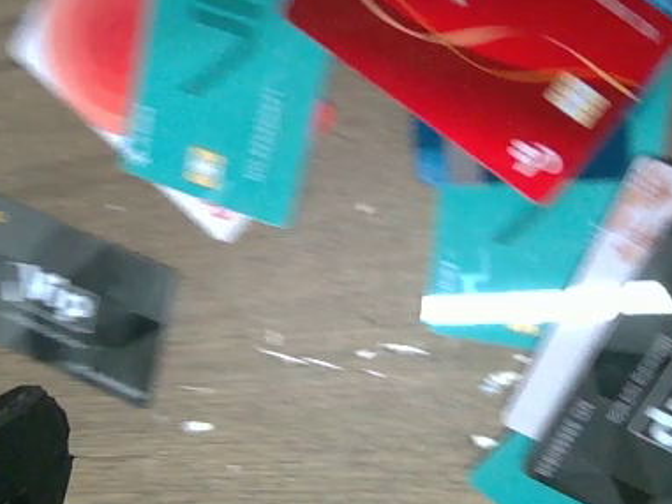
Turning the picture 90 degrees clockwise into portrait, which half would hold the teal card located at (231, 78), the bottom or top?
Top
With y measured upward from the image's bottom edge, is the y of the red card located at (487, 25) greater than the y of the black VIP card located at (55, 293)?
Yes
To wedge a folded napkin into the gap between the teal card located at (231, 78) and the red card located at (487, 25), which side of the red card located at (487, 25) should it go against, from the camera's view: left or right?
Left
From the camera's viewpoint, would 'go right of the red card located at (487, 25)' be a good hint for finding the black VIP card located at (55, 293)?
No
